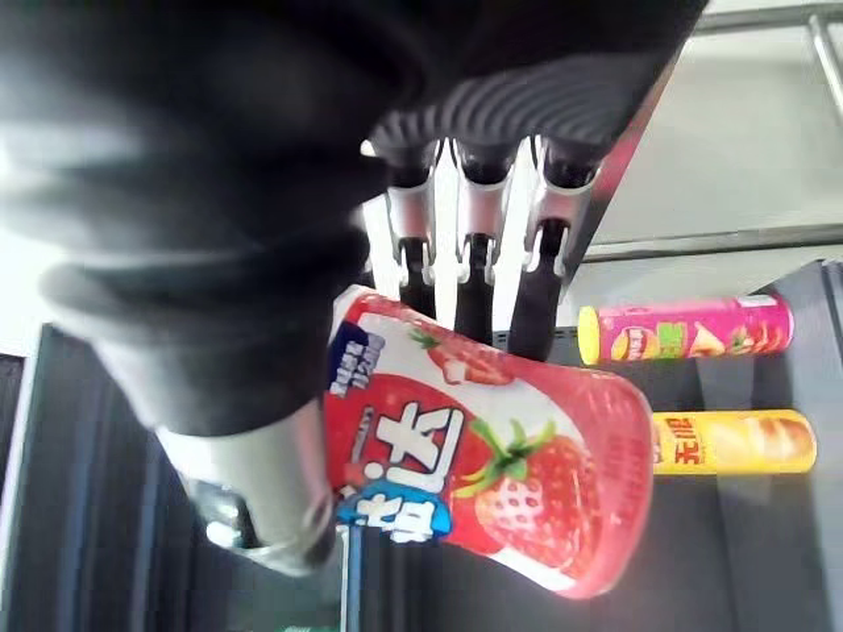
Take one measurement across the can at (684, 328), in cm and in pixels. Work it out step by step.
Real span ~ 6.4 cm
Opposite edges: (683, 302), (687, 357)
Apparent span = sqrt((687 - 683)**2 + (357 - 302)**2) = 55 px
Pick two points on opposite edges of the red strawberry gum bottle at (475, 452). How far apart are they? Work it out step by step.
Real span ~ 4.9 cm
Opposite edges: (445, 540), (509, 355)
Apparent span = sqrt((509 - 445)**2 + (540 - 355)**2) = 196 px
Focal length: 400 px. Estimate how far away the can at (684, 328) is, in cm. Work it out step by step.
Depth = focal length * real span / apparent span = 400 * 6.4 / 55 = 46.5 cm
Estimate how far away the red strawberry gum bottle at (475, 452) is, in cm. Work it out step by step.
Depth = focal length * real span / apparent span = 400 * 4.9 / 196 = 10.0 cm
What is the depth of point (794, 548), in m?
0.441
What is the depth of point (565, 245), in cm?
13.3
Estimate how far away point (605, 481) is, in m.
0.093
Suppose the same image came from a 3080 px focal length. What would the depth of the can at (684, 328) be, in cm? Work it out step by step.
Depth = focal length * real span / apparent span = 3080 * 6.4 / 55 = 358.4 cm
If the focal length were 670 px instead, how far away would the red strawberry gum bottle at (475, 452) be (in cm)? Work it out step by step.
Depth = focal length * real span / apparent span = 670 * 4.9 / 196 = 16.8 cm
